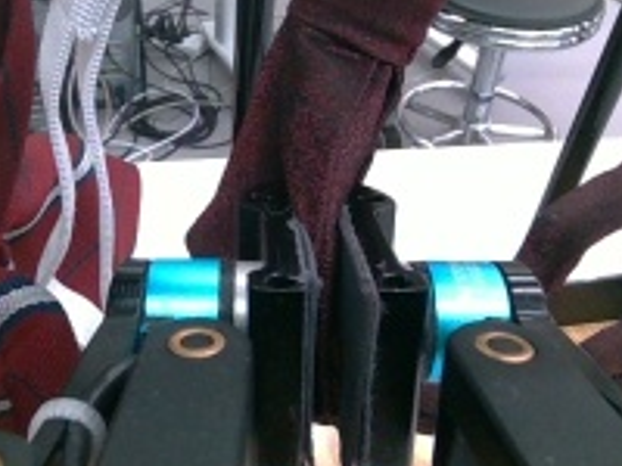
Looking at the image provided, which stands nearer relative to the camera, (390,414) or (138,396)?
(138,396)

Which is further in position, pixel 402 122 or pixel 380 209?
pixel 402 122

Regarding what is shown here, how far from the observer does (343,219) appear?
0.312ft

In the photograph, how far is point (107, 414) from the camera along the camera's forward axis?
67 millimetres

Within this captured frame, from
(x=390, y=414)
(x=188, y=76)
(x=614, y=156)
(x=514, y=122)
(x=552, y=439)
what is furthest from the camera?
(x=188, y=76)

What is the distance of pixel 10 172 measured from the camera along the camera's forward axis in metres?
0.098

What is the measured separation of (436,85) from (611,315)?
132.7 centimetres

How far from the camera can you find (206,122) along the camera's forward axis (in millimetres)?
1522

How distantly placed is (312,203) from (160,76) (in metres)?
1.646

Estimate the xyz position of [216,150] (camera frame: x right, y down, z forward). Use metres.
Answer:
(-0.207, -0.178, 1.444)

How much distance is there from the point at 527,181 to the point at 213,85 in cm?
140.9

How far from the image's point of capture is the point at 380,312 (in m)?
0.078

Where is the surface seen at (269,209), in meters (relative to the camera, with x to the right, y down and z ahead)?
(-0.006, -0.003, 0.095)

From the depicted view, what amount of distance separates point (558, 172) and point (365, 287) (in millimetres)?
129

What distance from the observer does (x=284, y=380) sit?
8.1 cm

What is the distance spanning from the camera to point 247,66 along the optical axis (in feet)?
0.450

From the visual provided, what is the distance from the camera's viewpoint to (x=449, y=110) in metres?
1.519

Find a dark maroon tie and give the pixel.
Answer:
(349,35)

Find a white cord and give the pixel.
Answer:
(94, 35)
